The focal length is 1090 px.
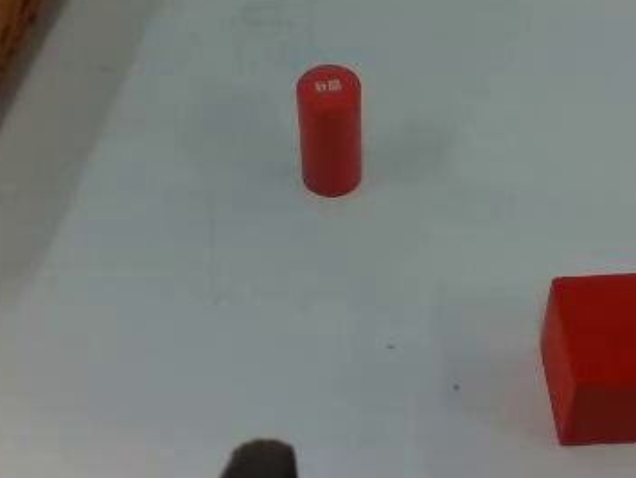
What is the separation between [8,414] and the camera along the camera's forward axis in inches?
17.69

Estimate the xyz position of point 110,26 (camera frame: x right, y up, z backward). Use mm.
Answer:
(-113, 117, -601)

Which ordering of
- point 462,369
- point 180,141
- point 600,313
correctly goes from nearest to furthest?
point 600,313 → point 462,369 → point 180,141

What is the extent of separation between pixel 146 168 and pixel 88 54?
0.304 feet

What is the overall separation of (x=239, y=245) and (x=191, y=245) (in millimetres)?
22

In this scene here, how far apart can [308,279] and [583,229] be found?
12.6cm

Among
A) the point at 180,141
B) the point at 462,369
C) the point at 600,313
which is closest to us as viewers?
the point at 600,313

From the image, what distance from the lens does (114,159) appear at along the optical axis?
537 mm

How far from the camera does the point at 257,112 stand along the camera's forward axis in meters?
0.55

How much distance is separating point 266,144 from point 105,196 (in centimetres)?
8.1

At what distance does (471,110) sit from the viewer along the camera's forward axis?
21.38 inches

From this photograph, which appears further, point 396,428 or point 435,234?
point 435,234

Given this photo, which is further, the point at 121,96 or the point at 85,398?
the point at 121,96

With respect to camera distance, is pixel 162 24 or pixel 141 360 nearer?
pixel 141 360

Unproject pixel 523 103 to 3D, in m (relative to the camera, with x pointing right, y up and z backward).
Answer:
(0.103, 0.068, -0.544)

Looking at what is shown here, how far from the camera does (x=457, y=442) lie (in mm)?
427

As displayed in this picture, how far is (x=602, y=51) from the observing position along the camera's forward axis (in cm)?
56.4

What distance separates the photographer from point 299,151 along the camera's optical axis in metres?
0.53

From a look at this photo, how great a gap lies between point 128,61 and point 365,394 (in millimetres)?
241

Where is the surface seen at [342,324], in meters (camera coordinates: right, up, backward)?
(0.010, -0.036, -0.466)

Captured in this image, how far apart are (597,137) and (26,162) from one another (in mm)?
278

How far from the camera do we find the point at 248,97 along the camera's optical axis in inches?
21.98

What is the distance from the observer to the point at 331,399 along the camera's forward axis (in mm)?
443
